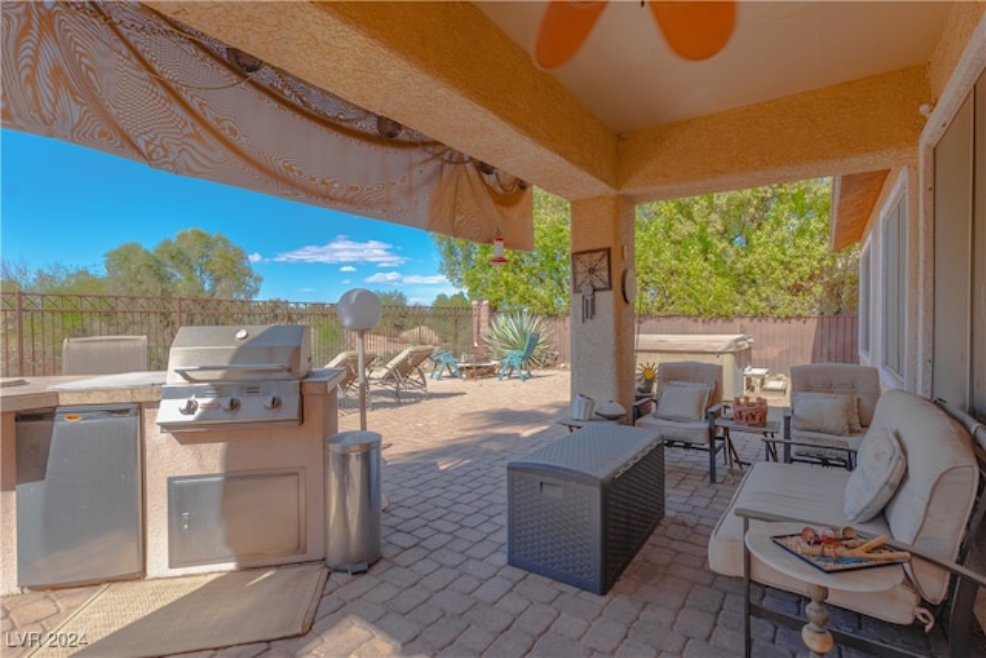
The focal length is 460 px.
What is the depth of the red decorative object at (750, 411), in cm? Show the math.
Edge pixels: (732, 411), (768, 411)
Actual size ≈ 29.5 cm
Apparent size = 768 - 732 = 36 px
Distance from the camera = focal length · actual size / apparent size = 460 · 29.5 / 36 = 376.9 cm
